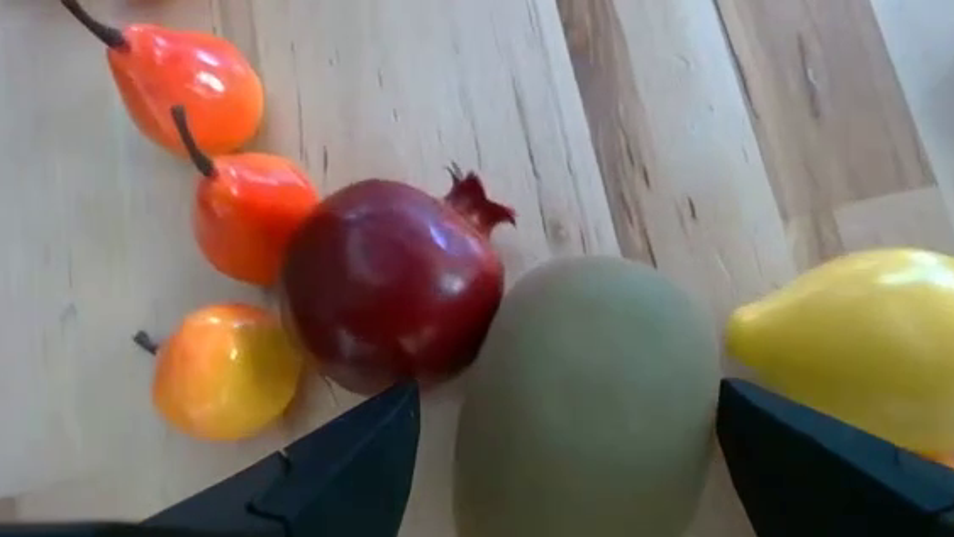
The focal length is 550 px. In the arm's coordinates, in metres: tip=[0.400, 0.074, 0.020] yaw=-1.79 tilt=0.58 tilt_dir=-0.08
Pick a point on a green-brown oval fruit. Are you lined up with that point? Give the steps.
Green-brown oval fruit: pixel (585, 422)
Where the gripper would land: (579, 399)
Offset right in the picture ≈ 0.001 m
Offset up in the picture ≈ -0.005 m
Picture right, in the arm's axes = (cos(yaw), sin(yaw)) = (cos(-1.79), sin(-1.79)) = (-0.217, -0.976)
Picture up, in the arm's axes = (-sin(yaw), cos(yaw)) = (0.976, -0.217)
Move = offset right × picture right + offset up × picture up = 0.001 × (-0.217, -0.976) + (-0.005) × (0.976, -0.217) = (-0.005, 0.000) m
Goal = tip + move = (0.400, 0.074) + (-0.005, 0.000) = (0.395, 0.074) m
Length of the move = √((-0.005)² + 0.000²) = 0.005 m
Lined up (within 0.02 m)? 0.005 < 0.02, so yes
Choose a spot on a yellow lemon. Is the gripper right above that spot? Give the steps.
Yellow lemon: pixel (890, 346)
Where the gripper would land: (579, 399)
Offset right in the picture ≈ 0.062 m
Offset up in the picture ≈ 0.010 m
Picture right, in the arm's axes = (cos(yaw), sin(yaw)) = (cos(-1.79), sin(-1.79)) = (-0.217, -0.976)
Picture up, in the arm's axes = (-sin(yaw), cos(yaw)) = (0.976, -0.217)
Move = offset right × picture right + offset up × picture up = 0.062 × (-0.217, -0.976) + 0.010 × (0.976, -0.217) = (-0.004, -0.063) m
Goal = tip + move = (0.400, 0.074) + (-0.004, -0.063) = (0.396, 0.011) m
Length of the move = √((-0.004)² + (-0.063)²) = 0.063 m
Lined up (within 0.02 m)? 0.063 ≥ 0.02, so no
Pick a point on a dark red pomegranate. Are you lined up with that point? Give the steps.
Dark red pomegranate: pixel (390, 278)
Where the gripper would land: (579, 399)
Offset right in the picture ≈ -0.037 m
Offset up in the picture ≈ 0.023 m
Picture right, in the arm's axes = (cos(yaw), sin(yaw)) = (cos(-1.79), sin(-1.79)) = (-0.217, -0.976)
Picture up, in the arm's axes = (-sin(yaw), cos(yaw)) = (0.976, -0.217)
Move = offset right × picture right + offset up × picture up = -0.037 × (-0.217, -0.976) + 0.023 × (0.976, -0.217) = (0.030, 0.031) m
Goal = tip + move = (0.400, 0.074) + (0.030, 0.031) = (0.430, 0.105) m
Length of the move = √(0.030² + 0.031²) = 0.043 m
Lined up (within 0.02 m)? 0.043 ≥ 0.02, so no
